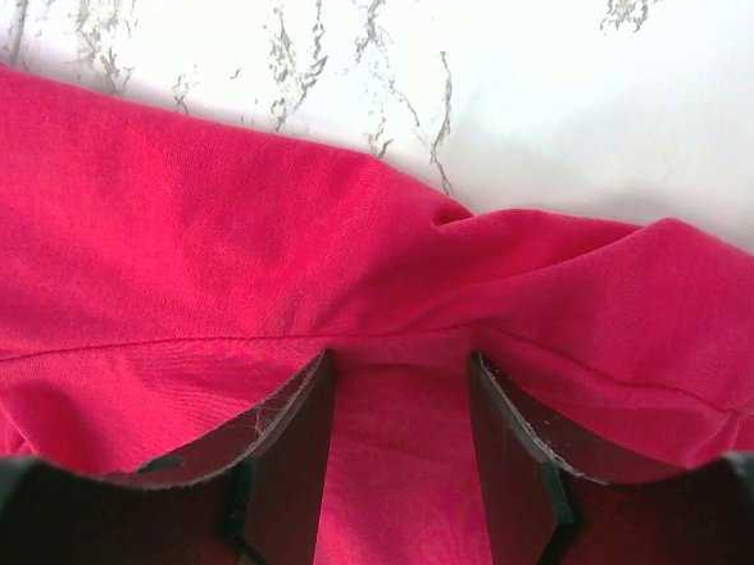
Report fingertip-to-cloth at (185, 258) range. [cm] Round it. 7
